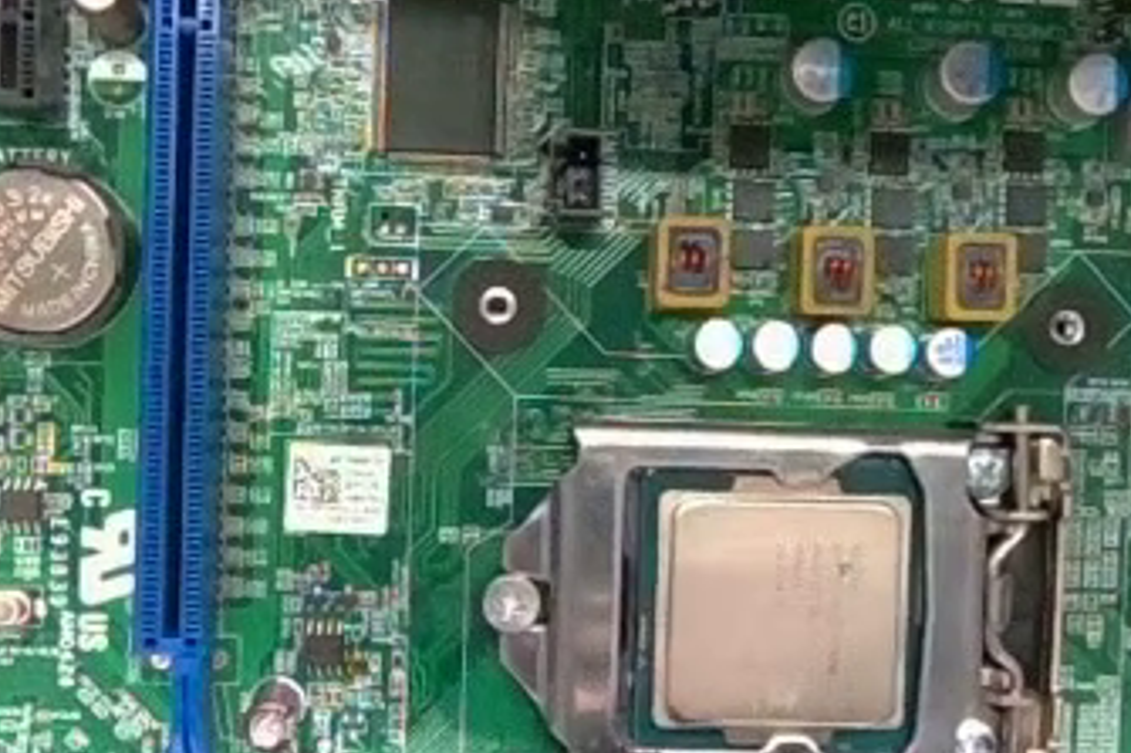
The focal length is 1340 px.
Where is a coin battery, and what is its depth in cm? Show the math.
Position in the image: (28, 261)
Edge pixels: (33, 163), (33, 346)
Span in the image = 346 − 163 = 183 px
True span ≈ 2.2 cm
Distance from the camera = focal length × true span / span in the image = 1340 × 2.2 / 183 = 16.1 cm
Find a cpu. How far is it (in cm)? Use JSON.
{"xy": [784, 606], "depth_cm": 17.0}
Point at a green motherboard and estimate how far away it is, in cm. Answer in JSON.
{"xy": [653, 163], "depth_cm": 17.3}
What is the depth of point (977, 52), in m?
0.167
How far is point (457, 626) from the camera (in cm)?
17.3
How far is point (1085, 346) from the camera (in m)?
0.178
